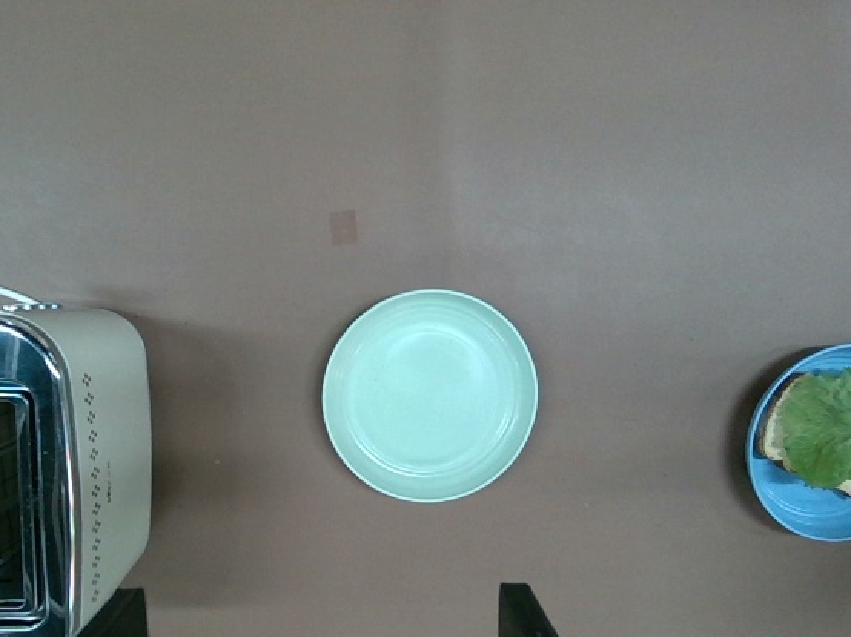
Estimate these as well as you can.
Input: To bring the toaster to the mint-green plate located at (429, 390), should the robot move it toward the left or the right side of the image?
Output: right
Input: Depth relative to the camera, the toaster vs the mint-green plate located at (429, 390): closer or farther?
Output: closer
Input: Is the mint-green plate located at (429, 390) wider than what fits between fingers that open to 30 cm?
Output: no
